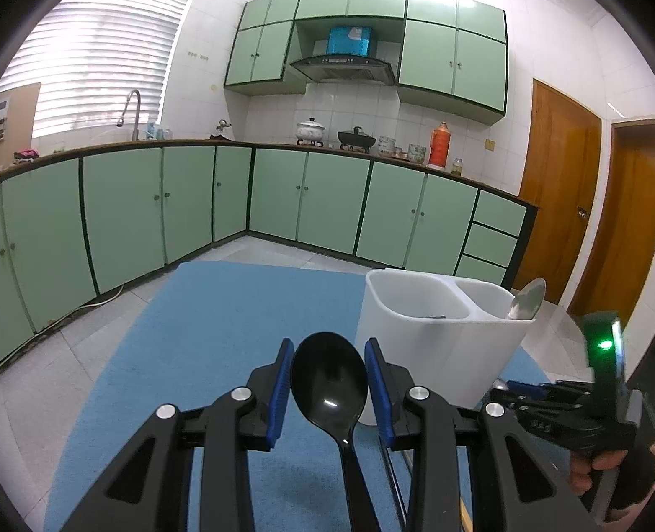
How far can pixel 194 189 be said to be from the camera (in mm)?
1405

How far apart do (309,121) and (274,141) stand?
60.6 centimetres

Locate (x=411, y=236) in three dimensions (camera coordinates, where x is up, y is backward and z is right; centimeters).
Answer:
(20.4, -168.1, 57.5)

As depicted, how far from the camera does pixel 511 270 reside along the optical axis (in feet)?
4.84

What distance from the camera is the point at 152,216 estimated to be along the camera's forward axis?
3.788ft

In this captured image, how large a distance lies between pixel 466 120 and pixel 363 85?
0.96 meters

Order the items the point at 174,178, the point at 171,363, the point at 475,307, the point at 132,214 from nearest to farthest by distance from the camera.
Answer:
1. the point at 475,307
2. the point at 171,363
3. the point at 132,214
4. the point at 174,178

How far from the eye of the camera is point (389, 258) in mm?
1791

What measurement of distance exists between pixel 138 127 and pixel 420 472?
6.952ft

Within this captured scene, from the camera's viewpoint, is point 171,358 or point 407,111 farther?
point 407,111

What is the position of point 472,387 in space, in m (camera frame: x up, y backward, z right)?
(-0.104, -0.179, 0.127)

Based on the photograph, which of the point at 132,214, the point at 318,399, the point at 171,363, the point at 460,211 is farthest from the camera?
the point at 460,211

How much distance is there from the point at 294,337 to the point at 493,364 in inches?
8.56

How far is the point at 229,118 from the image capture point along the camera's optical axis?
2103 mm

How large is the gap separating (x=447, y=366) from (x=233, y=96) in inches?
109.09

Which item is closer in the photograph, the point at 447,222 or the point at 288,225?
the point at 447,222

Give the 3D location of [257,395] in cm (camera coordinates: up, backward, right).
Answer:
(-4.3, -7.5, -2.3)

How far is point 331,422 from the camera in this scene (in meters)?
0.10

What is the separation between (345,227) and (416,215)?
51.7cm

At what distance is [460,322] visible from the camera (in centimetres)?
14.4

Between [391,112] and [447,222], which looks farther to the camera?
[391,112]

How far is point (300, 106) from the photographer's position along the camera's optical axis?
212.6 cm

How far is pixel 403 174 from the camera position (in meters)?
1.56
